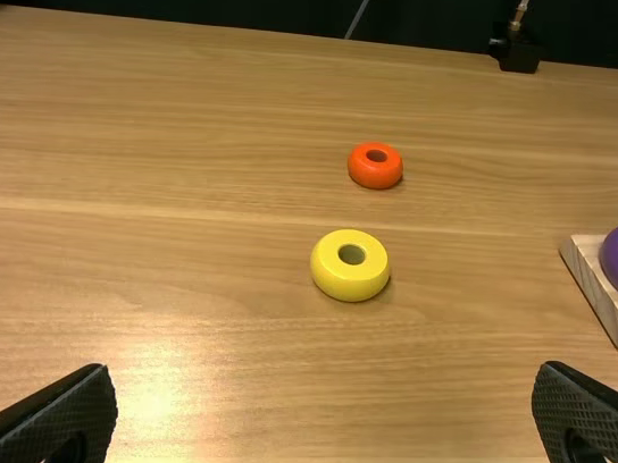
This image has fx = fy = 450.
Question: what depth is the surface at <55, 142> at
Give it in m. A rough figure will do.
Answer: 0.35 m

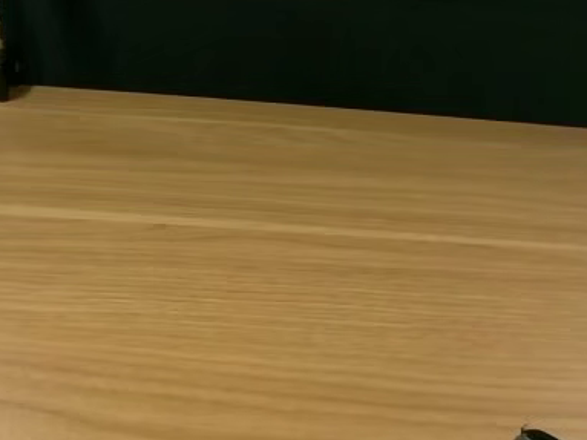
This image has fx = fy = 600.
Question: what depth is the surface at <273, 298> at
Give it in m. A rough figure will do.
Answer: 0.36 m

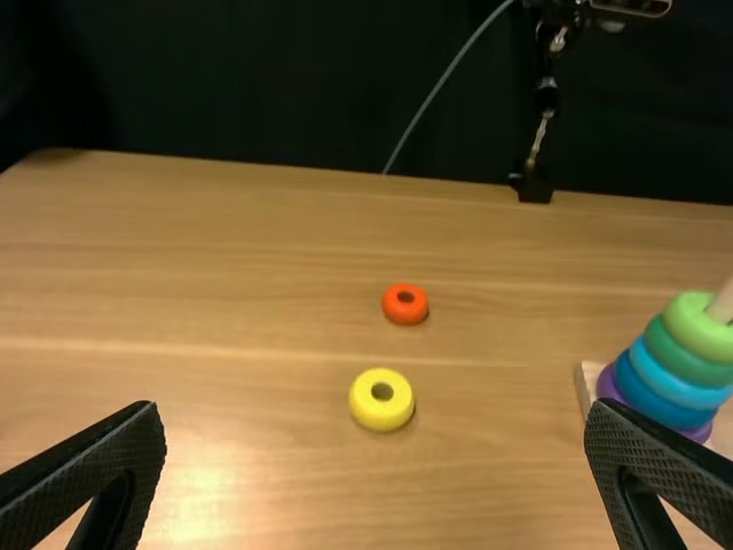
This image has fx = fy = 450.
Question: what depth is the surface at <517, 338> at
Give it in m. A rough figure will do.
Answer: 0.42 m

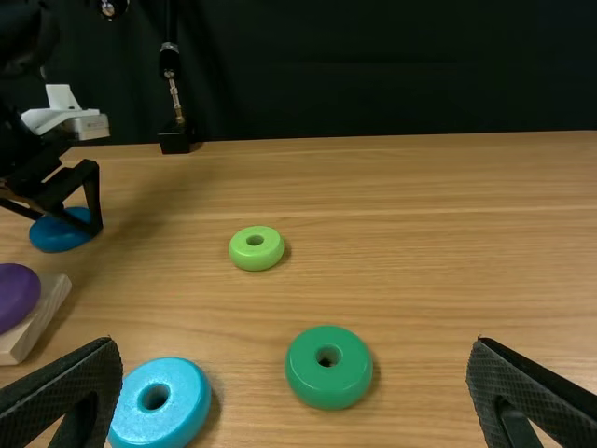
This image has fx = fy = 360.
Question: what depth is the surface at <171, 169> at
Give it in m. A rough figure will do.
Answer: 0.54 m

